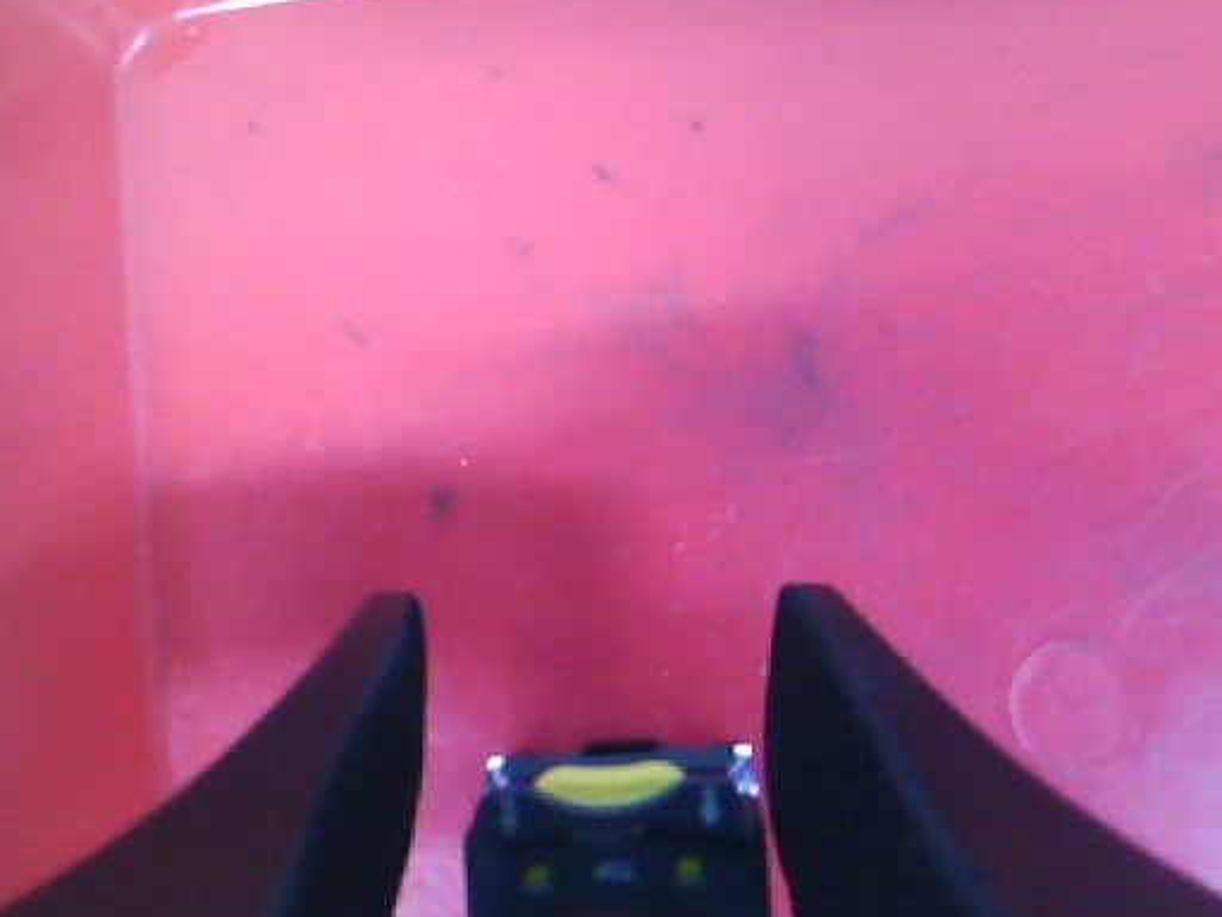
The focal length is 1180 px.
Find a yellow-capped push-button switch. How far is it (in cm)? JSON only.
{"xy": [590, 786], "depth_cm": 13.0}
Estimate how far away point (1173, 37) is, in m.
0.174
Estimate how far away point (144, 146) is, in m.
0.173
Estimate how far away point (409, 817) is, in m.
0.107
